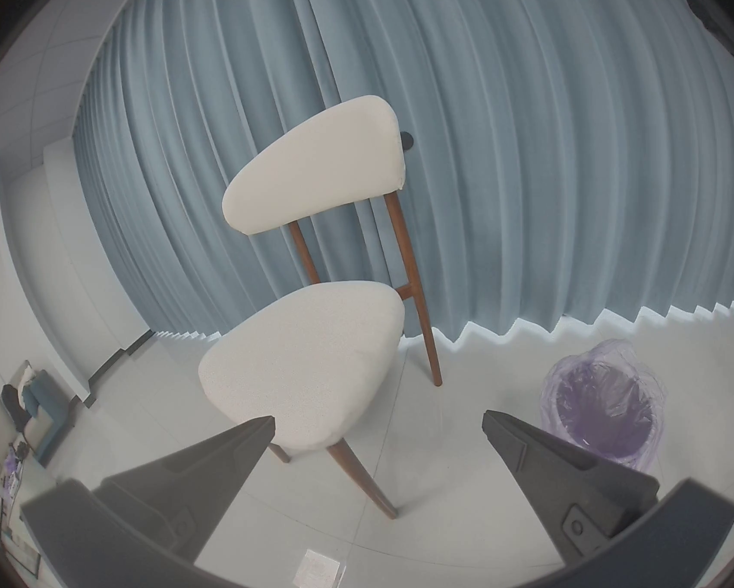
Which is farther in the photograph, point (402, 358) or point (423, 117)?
point (402, 358)

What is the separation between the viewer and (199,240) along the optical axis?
103.5 cm

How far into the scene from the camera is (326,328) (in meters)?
0.369

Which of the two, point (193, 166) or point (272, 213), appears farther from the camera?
point (193, 166)

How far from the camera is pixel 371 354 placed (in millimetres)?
289

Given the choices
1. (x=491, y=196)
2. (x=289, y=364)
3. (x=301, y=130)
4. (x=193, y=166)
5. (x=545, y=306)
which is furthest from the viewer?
(x=193, y=166)

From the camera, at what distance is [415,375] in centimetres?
76.7

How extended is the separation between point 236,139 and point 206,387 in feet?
2.994

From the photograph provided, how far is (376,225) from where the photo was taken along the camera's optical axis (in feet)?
2.324

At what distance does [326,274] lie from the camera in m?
0.885

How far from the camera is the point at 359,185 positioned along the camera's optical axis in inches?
13.92

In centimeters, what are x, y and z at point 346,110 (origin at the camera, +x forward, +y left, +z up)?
(30.2, 3.4, 29.6)

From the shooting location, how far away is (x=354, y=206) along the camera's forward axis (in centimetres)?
72.6

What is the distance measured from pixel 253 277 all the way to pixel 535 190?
1.233 m

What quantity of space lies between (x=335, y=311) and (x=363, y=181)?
0.231 meters

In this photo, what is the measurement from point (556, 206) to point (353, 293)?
24.85 inches

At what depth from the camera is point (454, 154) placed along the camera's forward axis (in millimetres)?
601

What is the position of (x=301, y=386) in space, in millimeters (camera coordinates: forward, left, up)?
(267, 84, -118)

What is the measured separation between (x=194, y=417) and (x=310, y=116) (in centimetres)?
134.5

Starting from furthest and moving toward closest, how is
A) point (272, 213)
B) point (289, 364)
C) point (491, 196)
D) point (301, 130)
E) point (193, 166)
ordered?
1. point (193, 166)
2. point (491, 196)
3. point (272, 213)
4. point (301, 130)
5. point (289, 364)

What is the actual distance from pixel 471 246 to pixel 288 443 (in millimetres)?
758

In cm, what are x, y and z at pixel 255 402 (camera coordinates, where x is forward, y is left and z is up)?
(26.6, 15.3, -14.6)

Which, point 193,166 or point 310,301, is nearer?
point 310,301
